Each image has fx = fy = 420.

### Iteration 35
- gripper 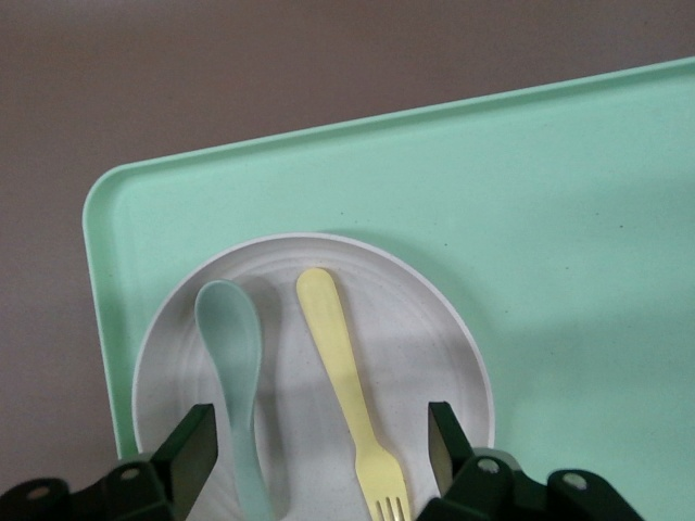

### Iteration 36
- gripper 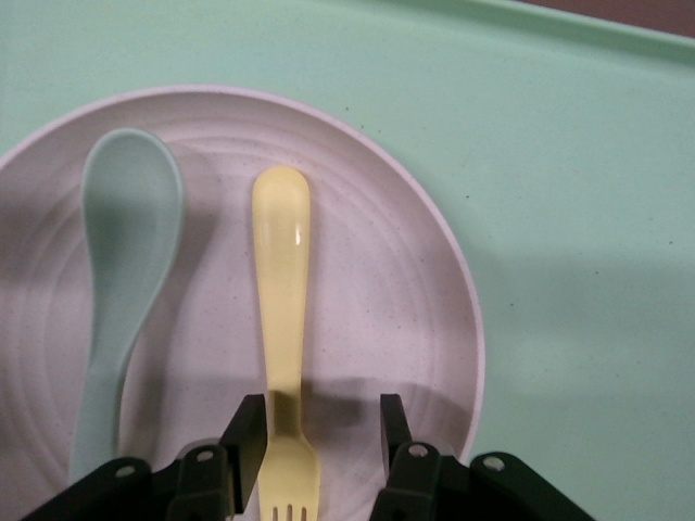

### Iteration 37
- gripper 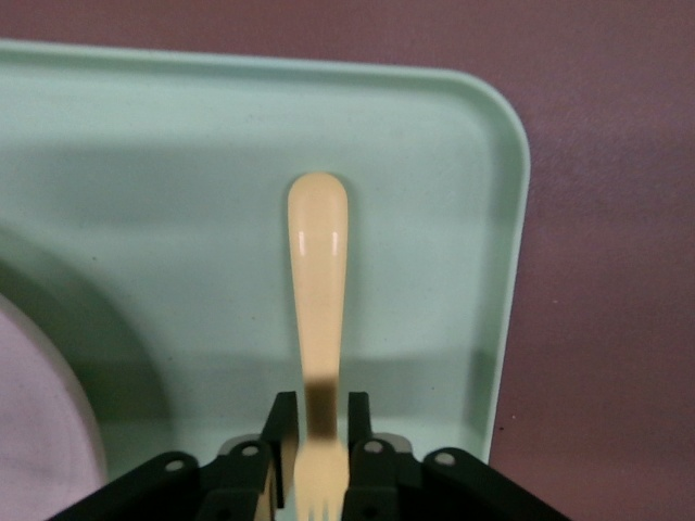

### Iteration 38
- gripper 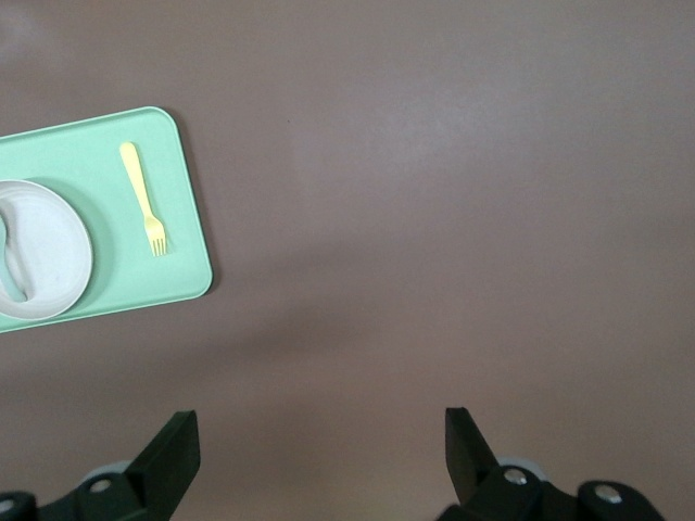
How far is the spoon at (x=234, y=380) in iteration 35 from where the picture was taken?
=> 231mm
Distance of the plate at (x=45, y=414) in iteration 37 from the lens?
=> 168mm
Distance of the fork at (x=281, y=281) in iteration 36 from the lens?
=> 160mm
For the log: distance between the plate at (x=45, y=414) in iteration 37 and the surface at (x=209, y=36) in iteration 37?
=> 161mm
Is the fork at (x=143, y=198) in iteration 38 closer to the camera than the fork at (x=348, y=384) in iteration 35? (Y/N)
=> N
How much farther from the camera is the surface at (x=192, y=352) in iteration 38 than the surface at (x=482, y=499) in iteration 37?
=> 527mm
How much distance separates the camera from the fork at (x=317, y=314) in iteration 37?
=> 148mm
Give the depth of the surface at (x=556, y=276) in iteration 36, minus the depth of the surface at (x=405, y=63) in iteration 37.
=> 25mm
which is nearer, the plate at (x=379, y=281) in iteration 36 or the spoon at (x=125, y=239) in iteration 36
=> The spoon
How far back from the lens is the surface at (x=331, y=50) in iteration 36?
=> 167mm
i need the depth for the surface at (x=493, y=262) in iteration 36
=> 175mm
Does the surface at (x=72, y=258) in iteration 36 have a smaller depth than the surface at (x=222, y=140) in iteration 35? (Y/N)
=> Y
